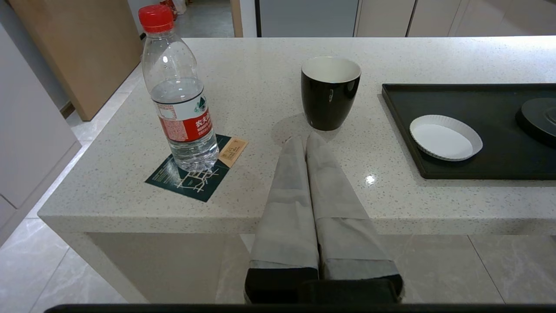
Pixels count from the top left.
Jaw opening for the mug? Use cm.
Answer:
8.0
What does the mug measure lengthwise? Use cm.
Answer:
12.0
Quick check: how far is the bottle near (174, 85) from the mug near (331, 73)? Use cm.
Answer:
26.4
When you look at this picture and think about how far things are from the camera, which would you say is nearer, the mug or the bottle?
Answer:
bottle
